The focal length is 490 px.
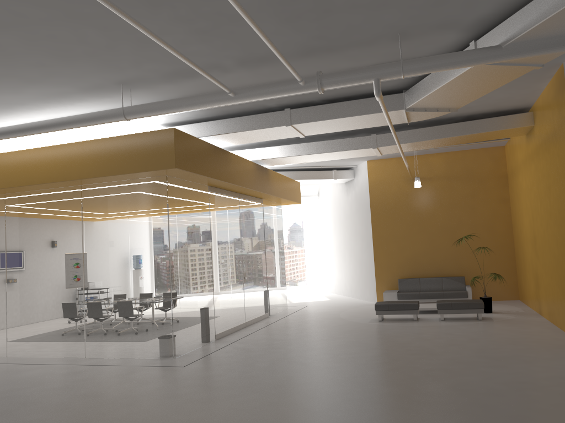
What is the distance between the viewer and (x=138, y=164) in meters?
8.48

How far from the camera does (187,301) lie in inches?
365

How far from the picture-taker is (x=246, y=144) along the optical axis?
12244 millimetres

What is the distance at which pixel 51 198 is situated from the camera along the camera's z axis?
964cm

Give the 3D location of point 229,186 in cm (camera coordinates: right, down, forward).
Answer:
(-118, -56, 1082)

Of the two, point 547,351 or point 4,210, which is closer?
point 547,351

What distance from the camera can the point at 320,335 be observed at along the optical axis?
10125 mm

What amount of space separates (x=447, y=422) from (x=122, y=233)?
650 cm

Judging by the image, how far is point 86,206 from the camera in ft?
30.8

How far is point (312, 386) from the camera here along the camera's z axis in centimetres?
639

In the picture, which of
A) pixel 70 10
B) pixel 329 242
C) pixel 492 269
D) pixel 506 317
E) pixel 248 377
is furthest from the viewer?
pixel 329 242

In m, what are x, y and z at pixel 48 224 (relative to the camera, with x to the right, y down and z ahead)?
(-4.61, 0.27, 9.63)

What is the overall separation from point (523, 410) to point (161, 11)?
5.75m

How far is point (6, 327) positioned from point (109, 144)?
4.43 metres

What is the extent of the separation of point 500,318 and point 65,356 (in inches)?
361

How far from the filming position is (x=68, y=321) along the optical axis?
9.34m

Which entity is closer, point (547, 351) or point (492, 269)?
point (547, 351)

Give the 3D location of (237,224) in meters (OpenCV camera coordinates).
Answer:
(-1.10, 0.33, 11.92)

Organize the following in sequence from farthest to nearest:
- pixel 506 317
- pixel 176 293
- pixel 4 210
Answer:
1. pixel 506 317
2. pixel 4 210
3. pixel 176 293

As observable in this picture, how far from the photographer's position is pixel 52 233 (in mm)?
9584

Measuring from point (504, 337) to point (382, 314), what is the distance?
10.3ft

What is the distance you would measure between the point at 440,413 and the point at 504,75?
185 inches

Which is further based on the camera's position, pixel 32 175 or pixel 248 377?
pixel 32 175
